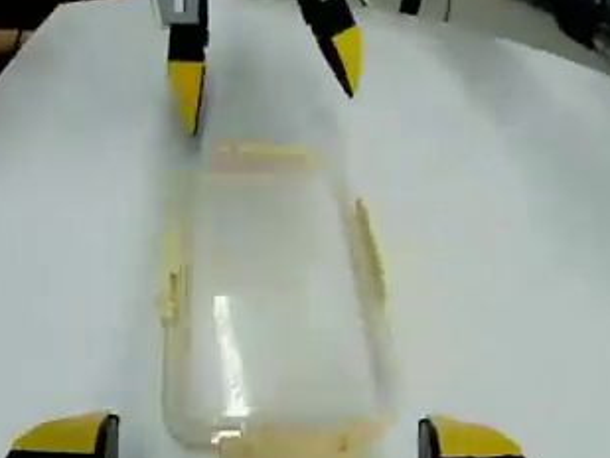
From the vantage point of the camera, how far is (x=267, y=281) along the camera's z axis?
217mm

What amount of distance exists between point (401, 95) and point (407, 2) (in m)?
0.449

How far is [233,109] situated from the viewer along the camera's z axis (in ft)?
1.010

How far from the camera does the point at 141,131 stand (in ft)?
0.913

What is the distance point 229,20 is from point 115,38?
127 millimetres

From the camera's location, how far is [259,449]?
0.160 m

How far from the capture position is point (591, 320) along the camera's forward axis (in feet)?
0.778

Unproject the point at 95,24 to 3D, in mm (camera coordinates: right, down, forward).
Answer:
(-230, -235, 389)

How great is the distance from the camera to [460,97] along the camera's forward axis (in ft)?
1.265

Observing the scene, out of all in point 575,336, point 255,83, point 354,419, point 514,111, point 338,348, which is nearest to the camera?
point 354,419

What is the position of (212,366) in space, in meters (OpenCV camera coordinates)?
(-0.042, 0.063, 0.182)

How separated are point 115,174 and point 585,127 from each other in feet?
1.676

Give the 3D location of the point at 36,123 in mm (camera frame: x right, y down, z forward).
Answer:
(-207, -85, 270)

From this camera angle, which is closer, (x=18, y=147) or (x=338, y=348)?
(x=338, y=348)

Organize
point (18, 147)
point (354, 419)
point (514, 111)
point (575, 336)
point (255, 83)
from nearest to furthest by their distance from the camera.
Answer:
point (354, 419) → point (575, 336) → point (18, 147) → point (255, 83) → point (514, 111)

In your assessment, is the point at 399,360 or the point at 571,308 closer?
the point at 399,360

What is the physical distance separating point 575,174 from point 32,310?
448 mm

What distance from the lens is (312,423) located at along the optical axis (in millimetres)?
172

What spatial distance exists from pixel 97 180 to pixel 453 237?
0.761 feet

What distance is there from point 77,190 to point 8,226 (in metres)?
0.051

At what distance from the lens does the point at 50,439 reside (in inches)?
3.21

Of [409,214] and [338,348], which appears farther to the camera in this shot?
[409,214]

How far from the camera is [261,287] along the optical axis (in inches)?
8.42
